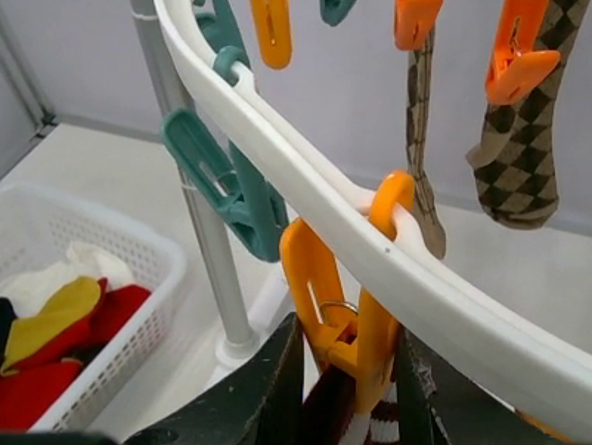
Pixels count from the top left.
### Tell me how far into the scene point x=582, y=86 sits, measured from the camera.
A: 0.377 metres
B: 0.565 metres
B

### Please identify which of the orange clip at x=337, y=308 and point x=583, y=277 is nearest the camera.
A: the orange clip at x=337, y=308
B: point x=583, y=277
A

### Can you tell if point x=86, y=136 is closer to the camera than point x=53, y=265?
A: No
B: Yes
A

